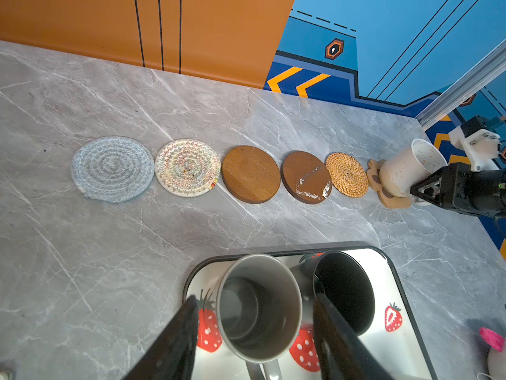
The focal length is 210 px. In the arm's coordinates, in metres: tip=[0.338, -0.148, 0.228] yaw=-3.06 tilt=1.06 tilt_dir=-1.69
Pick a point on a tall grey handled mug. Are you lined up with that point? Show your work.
Tall grey handled mug: at (259, 306)
Spot straight below the gripper: (216, 318)
Error right in the picture ≈ 0.074 m
Error up in the picture ≈ 0.017 m
Picture right, in the arm's axes = (cos(yaw), sin(yaw)) = (cos(-3.06), sin(-3.06)) = (-0.997, -0.082)
Picture up, in the arm's axes = (-sin(yaw), cos(yaw)) = (0.082, -0.997)
Move = error right · picture right + error up · picture up = 0.074 · (-0.997, -0.082) + 0.017 · (0.082, -0.997) = (-0.072, -0.023) m
Goal = tip + move = (0.338, -0.148) + (-0.072, -0.023) = (0.266, -0.171) m
Distance to move = √((-0.072)² + (-0.023)²) = 0.076 m
Lined up (within 0.02 m)? 0.076 ≥ 0.02, so no
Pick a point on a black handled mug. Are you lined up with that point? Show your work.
Black handled mug: at (331, 273)
Spot straight below the gripper: (216, 318)
Error right in the picture ≈ 0.167 m
Error up in the picture ≈ 0.053 m
Picture right, in the arm's axes = (cos(yaw), sin(yaw)) = (cos(-3.06), sin(-3.06)) = (-0.997, -0.082)
Picture up, in the arm's axes = (-sin(yaw), cos(yaw)) = (0.082, -0.997)
Move = error right · picture right + error up · picture up = 0.167 · (-0.997, -0.082) + 0.053 · (0.082, -0.997) = (-0.162, -0.067) m
Goal = tip + move = (0.338, -0.148) + (-0.162, -0.067) = (0.176, -0.215) m
Distance to move = √((-0.162)² + (-0.067)²) = 0.175 m
Lined up (within 0.02 m)? 0.175 ≥ 0.02, so no
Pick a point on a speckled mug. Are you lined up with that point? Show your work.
Speckled mug: at (409, 169)
Spot straight below the gripper: (216, 318)
Error right in the picture ≈ 0.363 m
Error up in the picture ≈ 0.237 m
Picture right, in the arm's axes = (cos(yaw), sin(yaw)) = (cos(-3.06), sin(-3.06)) = (-0.997, -0.082)
Picture up, in the arm's axes = (-sin(yaw), cos(yaw)) = (0.082, -0.997)
Move = error right · picture right + error up · picture up = 0.363 · (-0.997, -0.082) + 0.237 · (0.082, -0.997) = (-0.342, -0.266) m
Goal = tip + move = (0.338, -0.148) + (-0.342, -0.266) = (-0.004, -0.414) m
Distance to move = √((-0.342)² + (-0.266)²) = 0.433 m
Lined up (within 0.02 m)? 0.433 ≥ 0.02, so no
